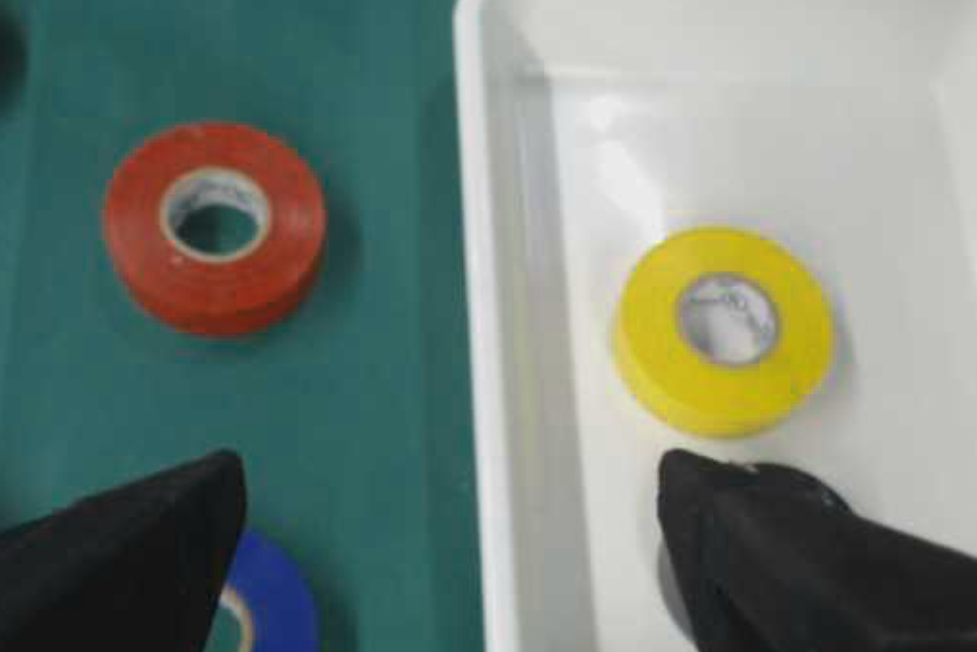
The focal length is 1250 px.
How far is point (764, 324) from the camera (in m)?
0.431
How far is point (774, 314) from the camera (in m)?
0.428
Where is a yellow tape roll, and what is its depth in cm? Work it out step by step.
Location: (716, 279)
Endpoints: (644, 257), (794, 406)
Size in the image = √((794 − 644)² + (406 − 257)²) = 211 px
Actual size ≈ 7.2 cm
Distance = focal length × actual size ÷ size in the image = 1250 × 7.2 ÷ 211 = 42.7 cm
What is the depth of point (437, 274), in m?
0.439
